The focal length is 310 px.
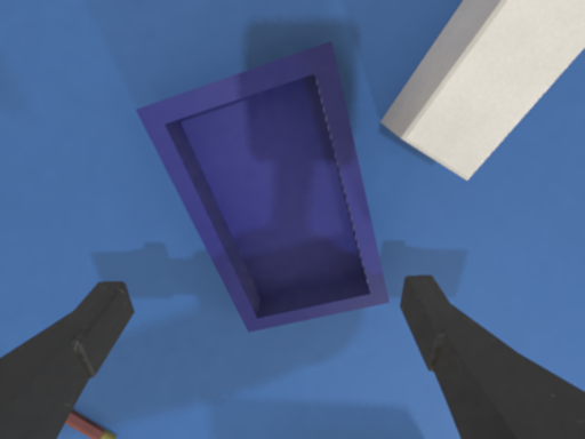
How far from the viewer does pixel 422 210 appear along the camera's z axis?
0.127 metres

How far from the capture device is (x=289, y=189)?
0.398ft

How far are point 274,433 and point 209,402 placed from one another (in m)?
0.049

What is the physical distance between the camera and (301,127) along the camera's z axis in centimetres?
11.1

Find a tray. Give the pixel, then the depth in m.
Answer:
(274, 188), 0.121 m

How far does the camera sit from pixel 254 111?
0.356 ft

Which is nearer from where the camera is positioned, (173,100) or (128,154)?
(173,100)

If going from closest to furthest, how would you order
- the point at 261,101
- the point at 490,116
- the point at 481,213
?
1. the point at 490,116
2. the point at 261,101
3. the point at 481,213

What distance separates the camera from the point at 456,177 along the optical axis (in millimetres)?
121

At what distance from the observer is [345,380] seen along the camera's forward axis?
175 mm

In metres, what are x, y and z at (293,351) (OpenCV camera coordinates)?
(0.000, 0.070, 0.166)

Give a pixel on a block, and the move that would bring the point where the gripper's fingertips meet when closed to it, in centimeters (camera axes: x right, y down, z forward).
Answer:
(485, 77), offset (5.8, -6.2, -2.8)

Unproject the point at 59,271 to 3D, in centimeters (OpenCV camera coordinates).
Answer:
(-10.8, 2.4, 14.6)

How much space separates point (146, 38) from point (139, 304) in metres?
0.117

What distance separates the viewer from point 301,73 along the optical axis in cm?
9.1

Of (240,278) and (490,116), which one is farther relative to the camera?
(240,278)

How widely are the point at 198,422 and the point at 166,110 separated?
0.191 metres

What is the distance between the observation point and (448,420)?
18.9cm

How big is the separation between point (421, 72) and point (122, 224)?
127mm
